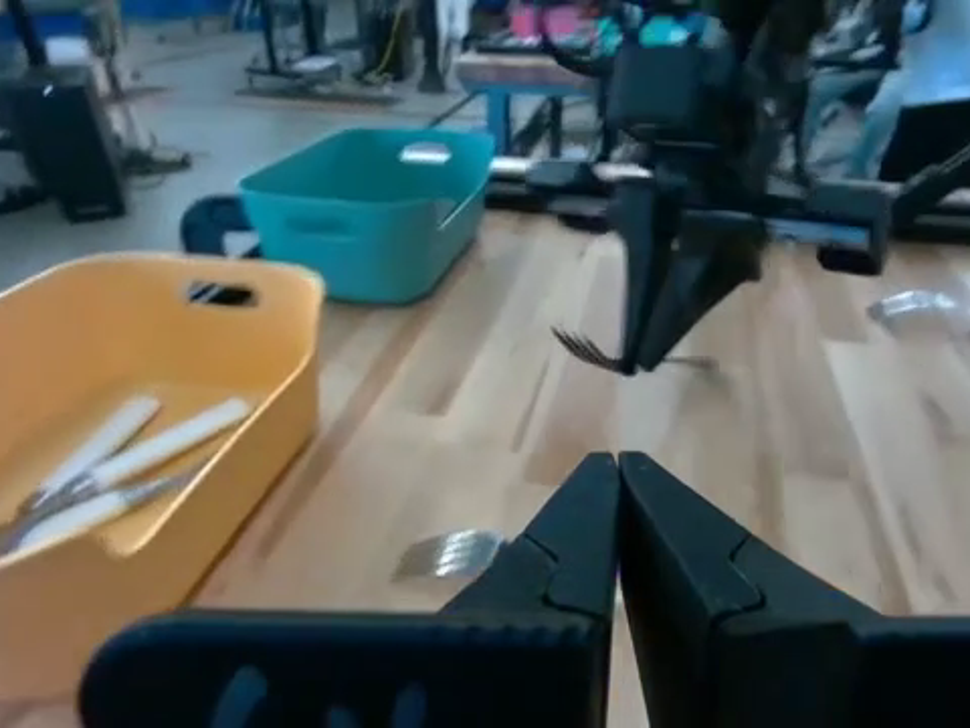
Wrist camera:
- Estimate the left/right move needed to align the gripper with the orange bin seen at x=116, y=330.
- Left 10 inches
- Along the line the hand is pointing, how far ahead of the fingertips does the orange bin seen at x=116, y=330 lie?
- Approximately 10 inches
